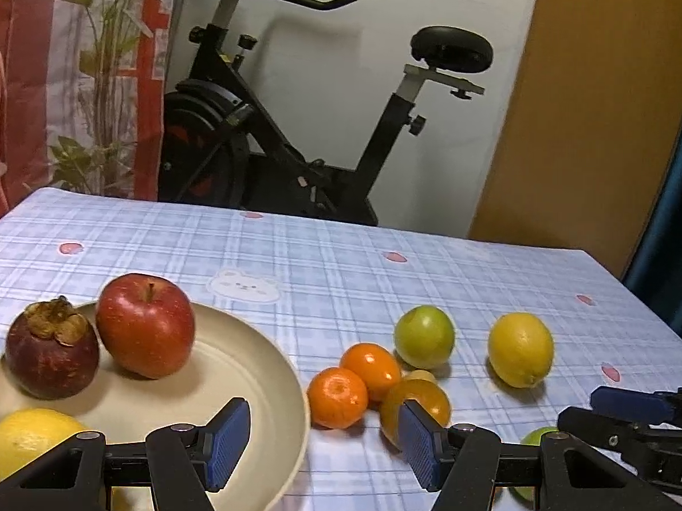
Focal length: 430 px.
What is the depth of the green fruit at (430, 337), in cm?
33.0
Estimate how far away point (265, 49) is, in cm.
127.0
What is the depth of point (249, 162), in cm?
121.4
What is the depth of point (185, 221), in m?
0.47
